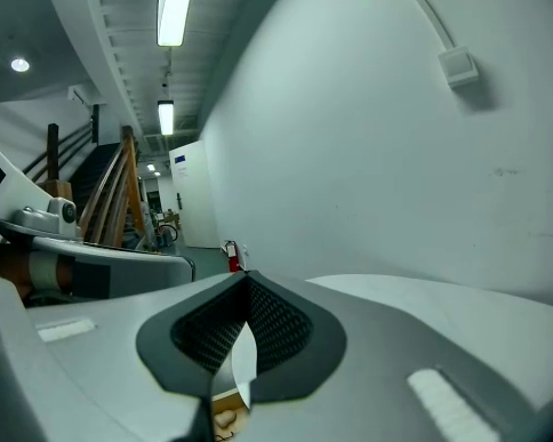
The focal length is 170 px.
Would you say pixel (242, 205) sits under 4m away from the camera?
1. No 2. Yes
2
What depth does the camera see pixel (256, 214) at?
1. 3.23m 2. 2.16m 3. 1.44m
3
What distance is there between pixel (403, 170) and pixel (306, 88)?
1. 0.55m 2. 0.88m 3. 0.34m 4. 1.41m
1
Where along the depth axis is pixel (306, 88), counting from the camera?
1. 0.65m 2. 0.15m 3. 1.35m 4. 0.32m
1
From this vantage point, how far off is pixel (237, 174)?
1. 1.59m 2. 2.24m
1
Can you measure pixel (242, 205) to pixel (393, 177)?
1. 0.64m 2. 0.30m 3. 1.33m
3
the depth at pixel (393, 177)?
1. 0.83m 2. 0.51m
2
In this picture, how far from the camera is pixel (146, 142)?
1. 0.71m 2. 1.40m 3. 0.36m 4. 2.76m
4
